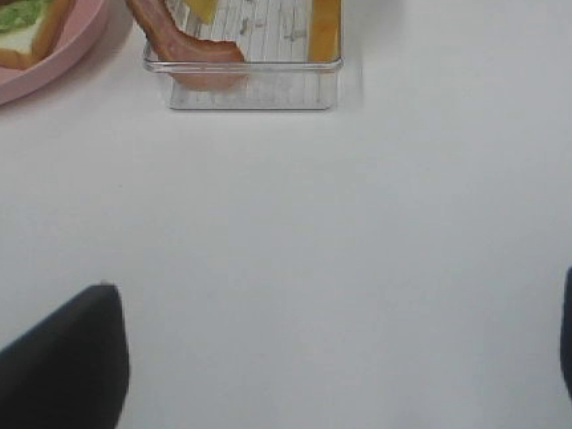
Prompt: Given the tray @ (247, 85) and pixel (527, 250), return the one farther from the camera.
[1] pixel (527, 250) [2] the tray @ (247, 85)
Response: [2] the tray @ (247, 85)

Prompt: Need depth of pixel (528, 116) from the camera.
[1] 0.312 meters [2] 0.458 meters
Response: [2] 0.458 meters

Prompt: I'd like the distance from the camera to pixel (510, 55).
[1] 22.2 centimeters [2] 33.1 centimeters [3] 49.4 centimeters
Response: [3] 49.4 centimeters

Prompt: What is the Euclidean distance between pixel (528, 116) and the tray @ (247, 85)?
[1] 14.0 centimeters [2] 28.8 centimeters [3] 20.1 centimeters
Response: [3] 20.1 centimeters

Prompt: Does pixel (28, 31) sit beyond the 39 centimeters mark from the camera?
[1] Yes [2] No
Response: [1] Yes

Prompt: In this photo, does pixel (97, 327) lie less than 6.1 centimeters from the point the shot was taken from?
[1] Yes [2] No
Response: [2] No

